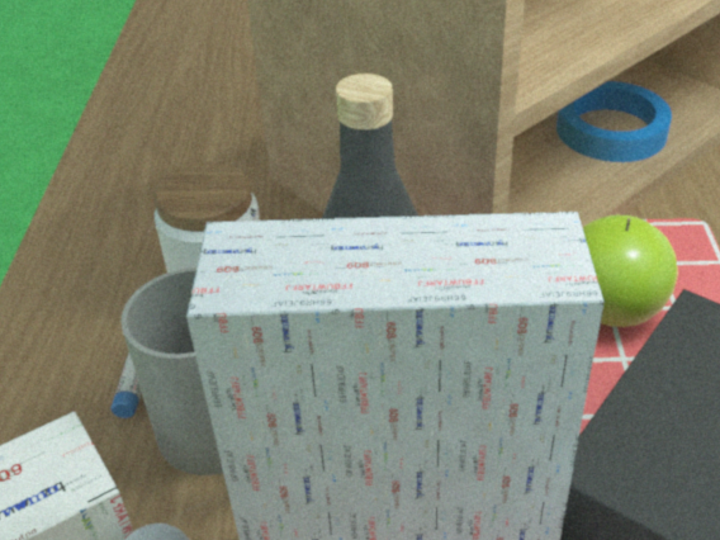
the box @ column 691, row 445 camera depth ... 50 cm
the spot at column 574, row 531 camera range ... 50 cm
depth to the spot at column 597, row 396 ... 61 cm
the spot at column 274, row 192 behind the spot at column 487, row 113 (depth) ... 25 cm
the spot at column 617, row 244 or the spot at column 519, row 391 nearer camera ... The spot at column 519, row 391
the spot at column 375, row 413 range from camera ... 39 cm
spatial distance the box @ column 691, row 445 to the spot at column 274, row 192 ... 44 cm
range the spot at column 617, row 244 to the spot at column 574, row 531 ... 21 cm
